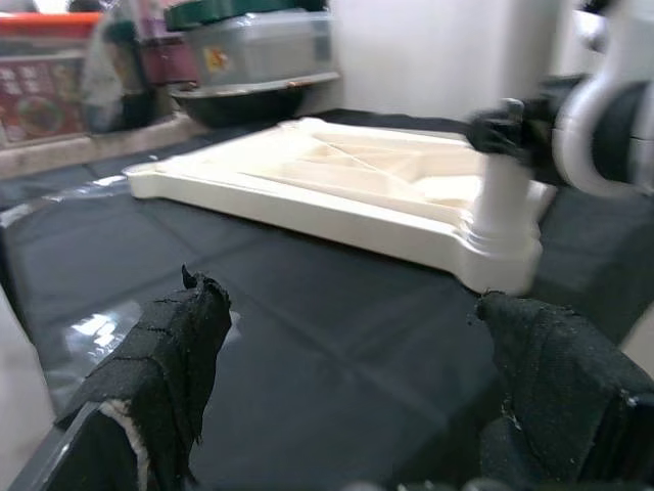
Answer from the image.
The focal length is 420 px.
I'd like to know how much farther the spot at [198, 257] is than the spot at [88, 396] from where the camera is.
34.5 cm
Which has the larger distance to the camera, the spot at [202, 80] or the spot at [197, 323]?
the spot at [202, 80]
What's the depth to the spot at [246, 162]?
60.2 cm
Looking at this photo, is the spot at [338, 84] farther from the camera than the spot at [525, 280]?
yes
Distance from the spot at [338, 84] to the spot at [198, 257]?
79.7 cm
